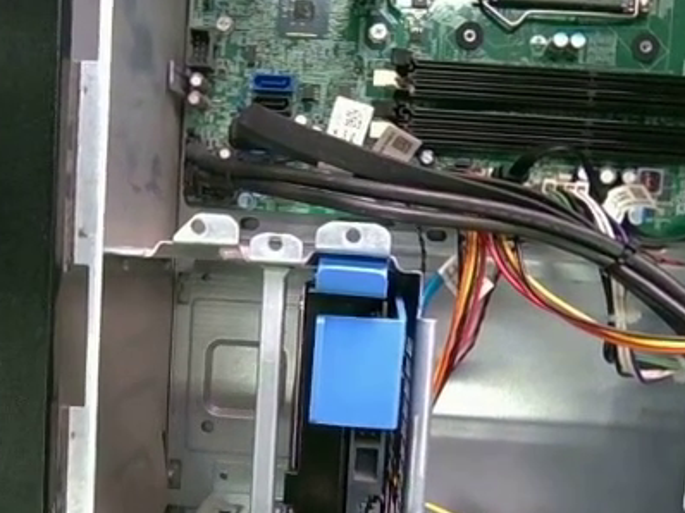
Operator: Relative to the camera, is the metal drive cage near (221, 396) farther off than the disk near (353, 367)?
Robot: yes
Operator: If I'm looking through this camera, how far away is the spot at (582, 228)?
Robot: 24.0 cm
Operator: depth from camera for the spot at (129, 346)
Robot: 25.4 cm
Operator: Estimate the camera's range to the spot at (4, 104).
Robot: 14.5 cm
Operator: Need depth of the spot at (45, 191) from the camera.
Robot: 14.5 cm
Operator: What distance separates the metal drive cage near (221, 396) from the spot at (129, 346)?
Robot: 7.3 cm
